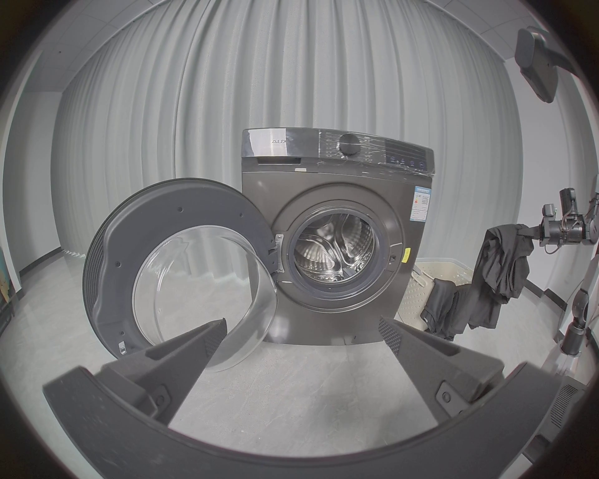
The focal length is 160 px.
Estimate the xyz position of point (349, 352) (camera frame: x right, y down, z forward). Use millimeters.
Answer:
(229, 524, 633)

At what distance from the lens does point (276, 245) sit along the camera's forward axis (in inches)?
19.94

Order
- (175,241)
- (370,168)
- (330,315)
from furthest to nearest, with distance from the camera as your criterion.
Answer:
(330,315)
(370,168)
(175,241)

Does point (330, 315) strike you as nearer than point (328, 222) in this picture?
Yes

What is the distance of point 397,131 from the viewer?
2.618 ft

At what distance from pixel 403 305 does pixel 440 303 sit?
0.916 ft

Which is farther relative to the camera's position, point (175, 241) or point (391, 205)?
point (391, 205)

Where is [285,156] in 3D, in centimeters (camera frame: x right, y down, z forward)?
(-3.8, -22.2, 40.2)

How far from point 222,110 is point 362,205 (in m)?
1.00

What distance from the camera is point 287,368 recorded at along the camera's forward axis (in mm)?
563

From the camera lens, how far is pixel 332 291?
576mm

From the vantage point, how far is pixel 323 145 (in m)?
0.40

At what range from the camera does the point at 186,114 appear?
0.74 m

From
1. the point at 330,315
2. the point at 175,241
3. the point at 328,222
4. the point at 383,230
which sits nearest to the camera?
the point at 175,241

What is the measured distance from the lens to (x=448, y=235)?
102.3cm

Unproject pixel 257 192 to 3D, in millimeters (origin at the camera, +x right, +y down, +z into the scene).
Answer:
(-122, -136, 452)

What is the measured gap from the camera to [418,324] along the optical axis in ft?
2.09

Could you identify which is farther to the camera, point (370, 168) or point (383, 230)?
point (383, 230)

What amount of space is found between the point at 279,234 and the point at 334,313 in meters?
0.37

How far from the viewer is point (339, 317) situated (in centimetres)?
59.3

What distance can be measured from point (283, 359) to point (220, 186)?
70.4 centimetres

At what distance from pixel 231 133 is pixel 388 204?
934 millimetres

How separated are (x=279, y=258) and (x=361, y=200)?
1.026ft
